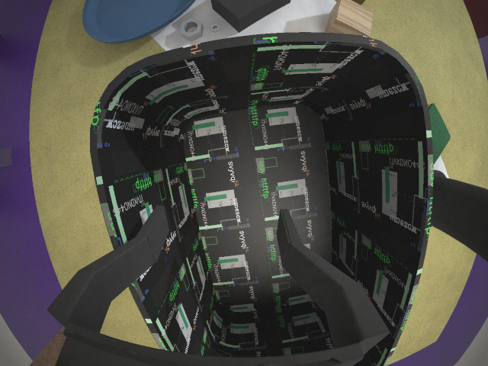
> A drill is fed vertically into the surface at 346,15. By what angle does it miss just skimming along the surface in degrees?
90
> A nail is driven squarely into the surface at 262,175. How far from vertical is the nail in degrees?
0
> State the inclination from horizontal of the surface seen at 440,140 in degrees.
0
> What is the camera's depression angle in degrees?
81
